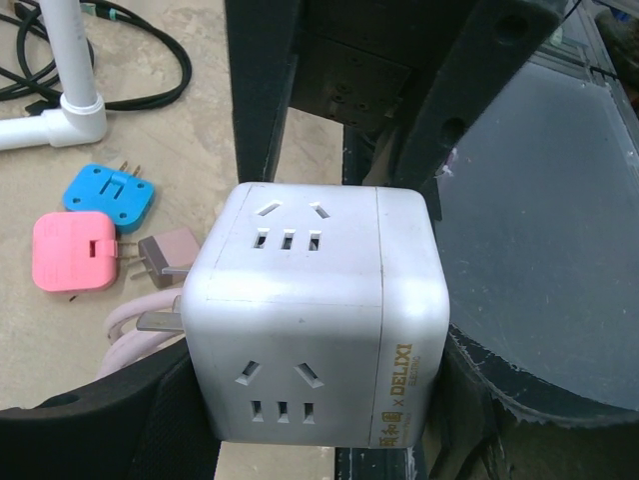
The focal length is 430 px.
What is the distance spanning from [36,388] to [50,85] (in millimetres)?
300

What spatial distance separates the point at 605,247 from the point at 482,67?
58.6 centimetres

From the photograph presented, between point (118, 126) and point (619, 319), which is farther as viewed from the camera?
point (619, 319)

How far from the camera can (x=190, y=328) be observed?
91 mm

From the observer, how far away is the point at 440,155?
0.431ft

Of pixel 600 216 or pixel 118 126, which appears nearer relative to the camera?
pixel 118 126

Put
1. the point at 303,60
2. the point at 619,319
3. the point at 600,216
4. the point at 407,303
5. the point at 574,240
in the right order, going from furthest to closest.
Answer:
1. the point at 600,216
2. the point at 574,240
3. the point at 619,319
4. the point at 303,60
5. the point at 407,303

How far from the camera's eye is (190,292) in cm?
9.1

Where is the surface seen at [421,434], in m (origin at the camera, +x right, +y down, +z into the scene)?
(0.026, 0.050, 0.108)

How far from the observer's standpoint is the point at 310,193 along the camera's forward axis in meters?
0.122

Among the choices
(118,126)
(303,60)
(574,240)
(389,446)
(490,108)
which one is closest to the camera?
(389,446)

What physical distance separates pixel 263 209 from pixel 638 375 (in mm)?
557

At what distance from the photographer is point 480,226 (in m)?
0.523

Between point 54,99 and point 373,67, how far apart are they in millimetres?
412

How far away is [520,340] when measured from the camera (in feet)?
1.485

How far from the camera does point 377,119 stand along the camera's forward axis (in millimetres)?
176

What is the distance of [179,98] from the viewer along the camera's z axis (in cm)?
49.9

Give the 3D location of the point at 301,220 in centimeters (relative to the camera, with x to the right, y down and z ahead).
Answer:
(-0.4, -0.5, 10.9)

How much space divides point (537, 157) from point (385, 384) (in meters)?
0.640

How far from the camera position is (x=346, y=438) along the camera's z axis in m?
0.109

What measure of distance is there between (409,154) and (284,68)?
45 millimetres

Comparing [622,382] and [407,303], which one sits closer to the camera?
[407,303]

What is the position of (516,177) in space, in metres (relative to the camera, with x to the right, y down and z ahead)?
(0.282, -0.089, 0.591)
